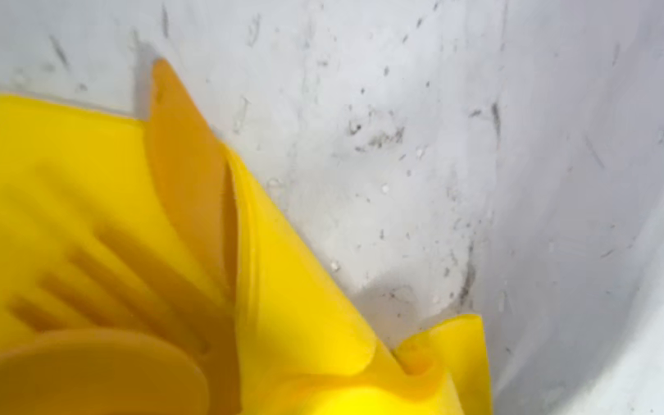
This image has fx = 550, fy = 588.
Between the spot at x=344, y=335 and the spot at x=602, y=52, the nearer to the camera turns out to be the spot at x=344, y=335.
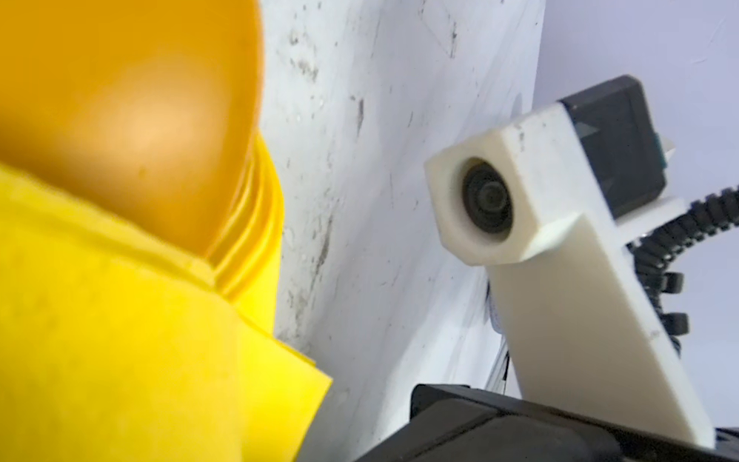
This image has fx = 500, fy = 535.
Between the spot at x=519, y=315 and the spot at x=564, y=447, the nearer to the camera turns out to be the spot at x=564, y=447.
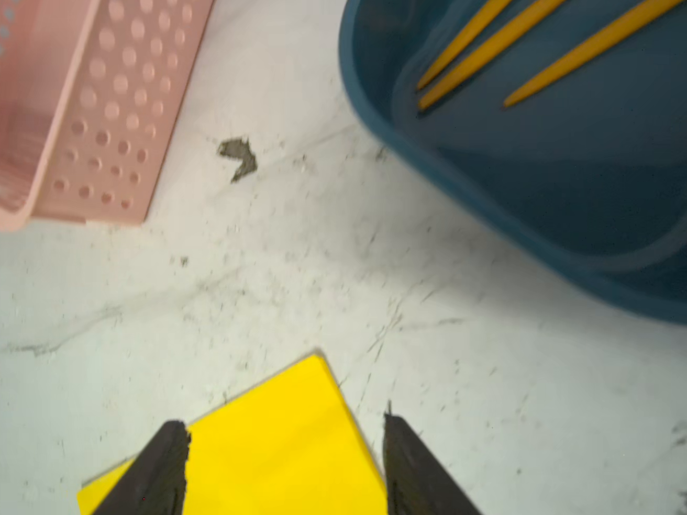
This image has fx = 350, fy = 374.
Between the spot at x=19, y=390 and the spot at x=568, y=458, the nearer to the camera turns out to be the spot at x=568, y=458.
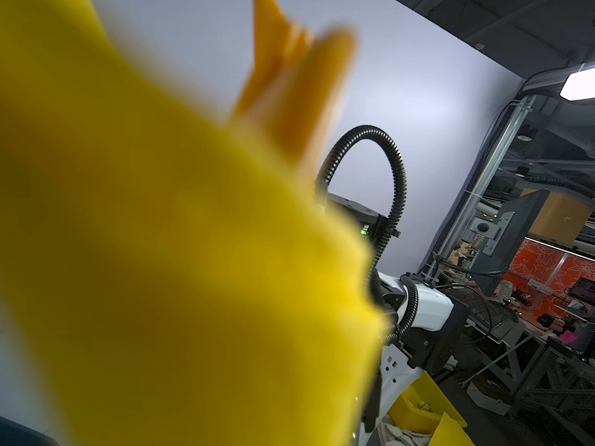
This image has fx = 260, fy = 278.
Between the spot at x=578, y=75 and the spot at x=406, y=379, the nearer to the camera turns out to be the spot at x=406, y=379.
